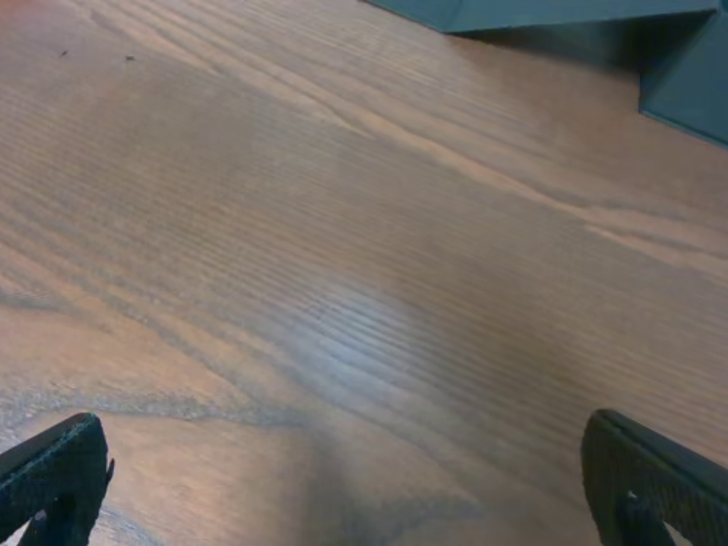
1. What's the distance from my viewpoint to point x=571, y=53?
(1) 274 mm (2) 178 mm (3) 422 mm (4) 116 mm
3
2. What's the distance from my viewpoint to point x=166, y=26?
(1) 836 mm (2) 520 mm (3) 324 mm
3
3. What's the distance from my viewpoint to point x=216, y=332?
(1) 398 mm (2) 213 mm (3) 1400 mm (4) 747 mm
2
